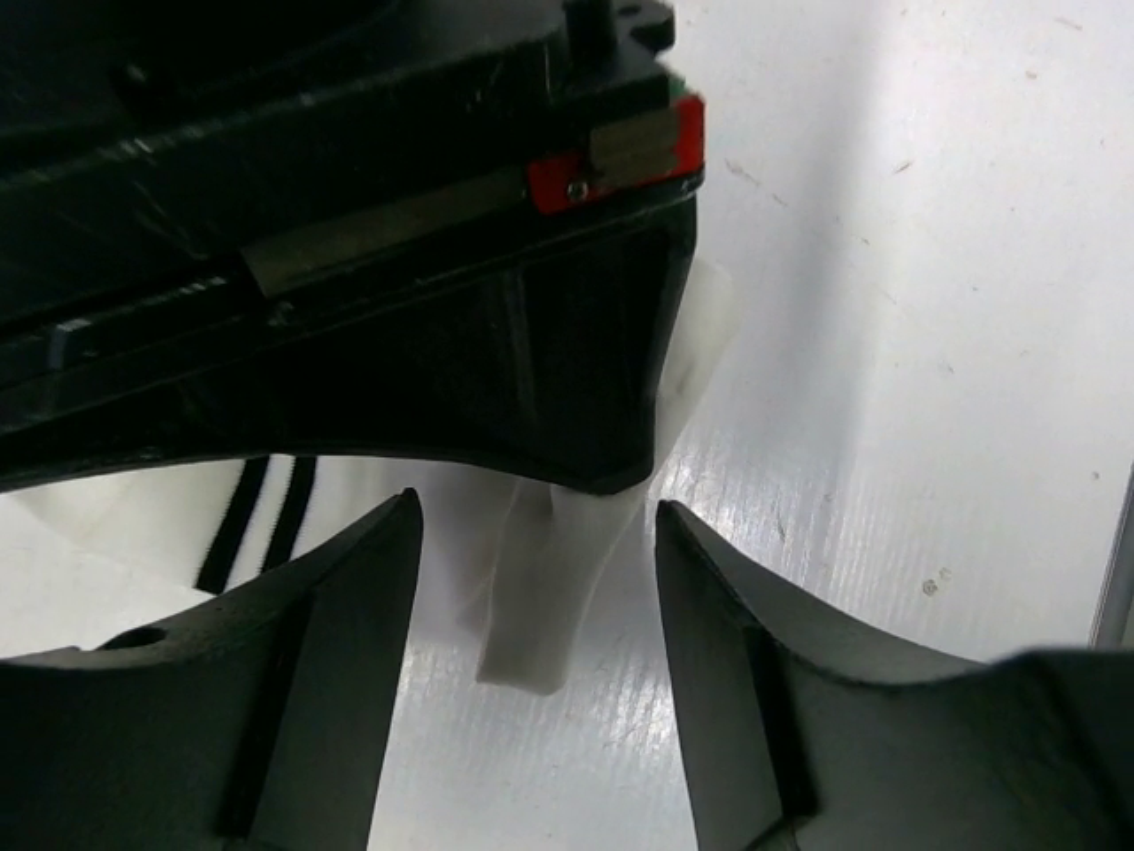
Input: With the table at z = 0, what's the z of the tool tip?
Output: 2.0 cm.
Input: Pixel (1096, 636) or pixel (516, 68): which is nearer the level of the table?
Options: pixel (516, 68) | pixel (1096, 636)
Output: pixel (1096, 636)
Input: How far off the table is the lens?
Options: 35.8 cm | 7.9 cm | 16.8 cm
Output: 16.8 cm
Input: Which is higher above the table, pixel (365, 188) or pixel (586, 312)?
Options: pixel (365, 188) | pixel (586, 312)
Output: pixel (365, 188)
